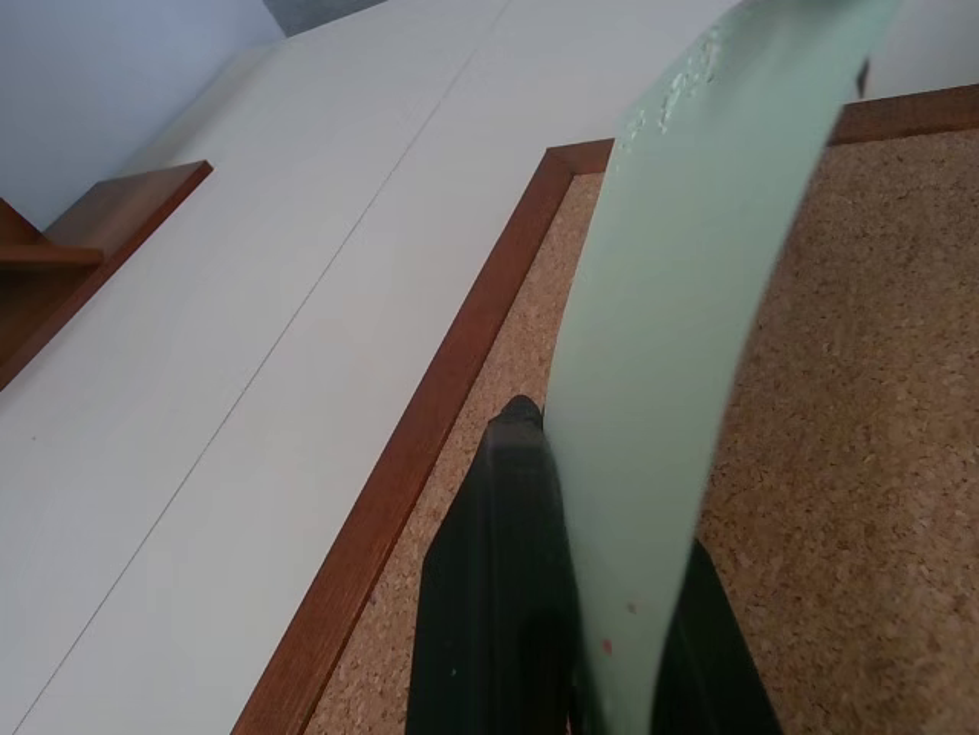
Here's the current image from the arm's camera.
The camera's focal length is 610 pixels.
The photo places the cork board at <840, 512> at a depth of 0.116 m.
